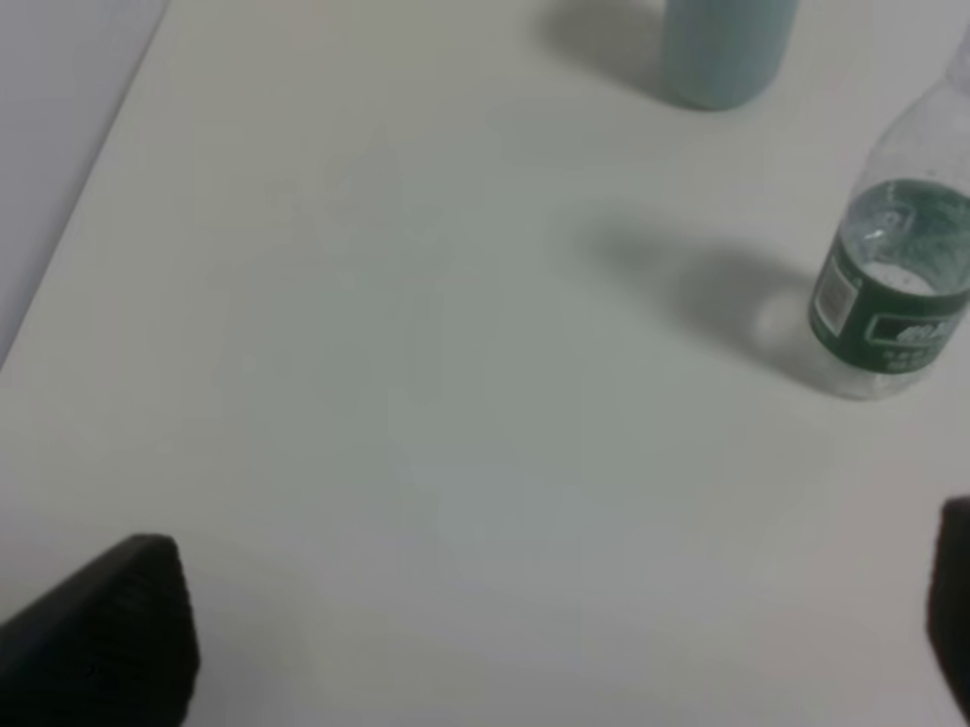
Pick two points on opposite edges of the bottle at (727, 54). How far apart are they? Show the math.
Real size ≈ 5.8 cm
Edges: (663, 54), (782, 54)
Apparent size = 782 - 663 = 119 px
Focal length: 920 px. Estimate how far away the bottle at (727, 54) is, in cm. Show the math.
Distance from the camera = focal length * real size / apparent size = 920 * 5.8 / 119 = 44.8 cm
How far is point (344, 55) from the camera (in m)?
0.515
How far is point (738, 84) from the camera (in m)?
0.459
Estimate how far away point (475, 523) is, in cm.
37.6
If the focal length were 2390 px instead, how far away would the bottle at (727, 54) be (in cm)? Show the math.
Distance from the camera = focal length * real size / apparent size = 2390 * 5.8 / 119 = 116.5 cm
